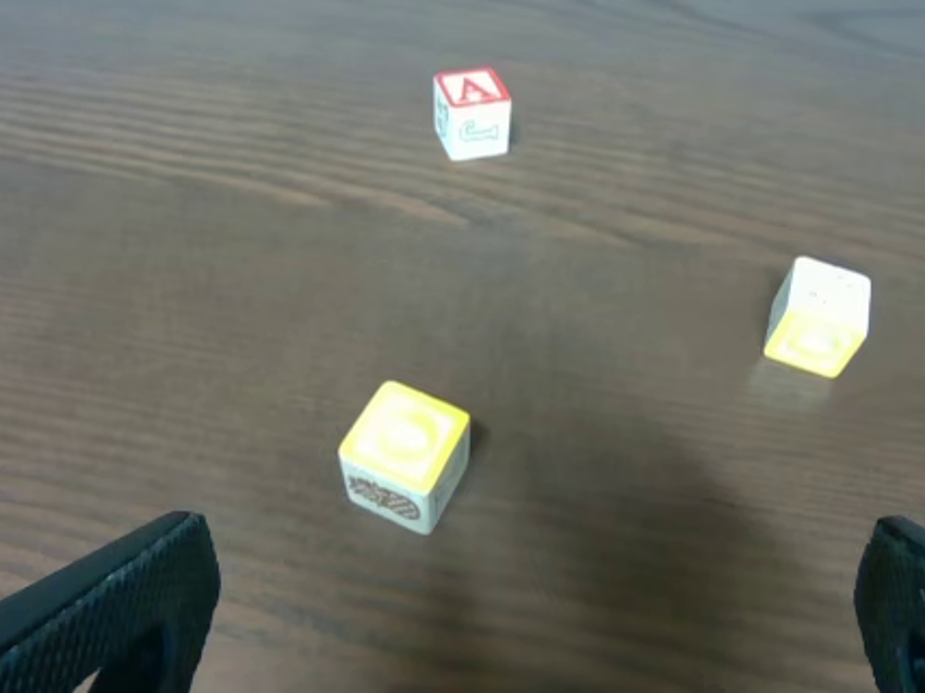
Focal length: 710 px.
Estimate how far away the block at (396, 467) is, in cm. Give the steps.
Actual size: about 4.0 cm
Edges: (374, 512), (433, 396)
Apparent size = sqrt((433 - 374)^2 + (512 - 396)^2) = 130 px
Distance from the camera = focal length * actual size / apparent size = 710 * 4.0 / 130 = 21.8 cm
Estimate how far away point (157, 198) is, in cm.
30.8
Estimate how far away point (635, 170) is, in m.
0.351
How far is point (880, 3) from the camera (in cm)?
50.4
